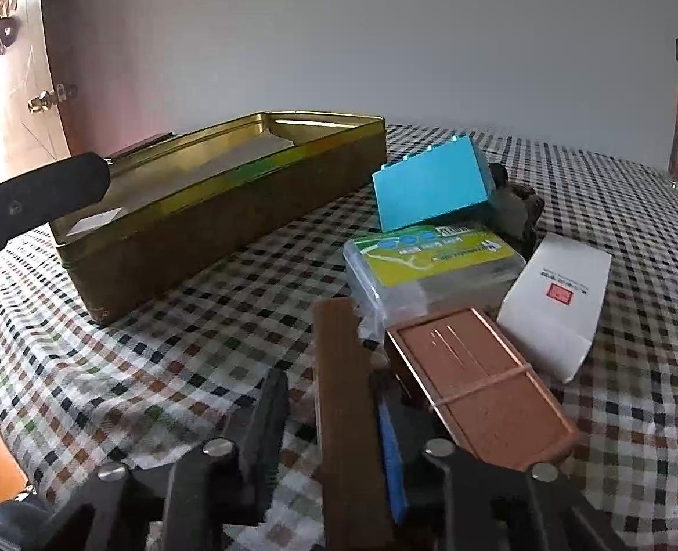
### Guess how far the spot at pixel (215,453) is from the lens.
2.7 in

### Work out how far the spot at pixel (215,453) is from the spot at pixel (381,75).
22.1 in

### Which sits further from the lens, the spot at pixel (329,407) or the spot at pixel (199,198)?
The spot at pixel (199,198)

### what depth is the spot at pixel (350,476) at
3.2 in

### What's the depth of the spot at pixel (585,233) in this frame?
8.5 in

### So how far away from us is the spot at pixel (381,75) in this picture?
19.5 in

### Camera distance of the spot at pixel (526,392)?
4.0 in

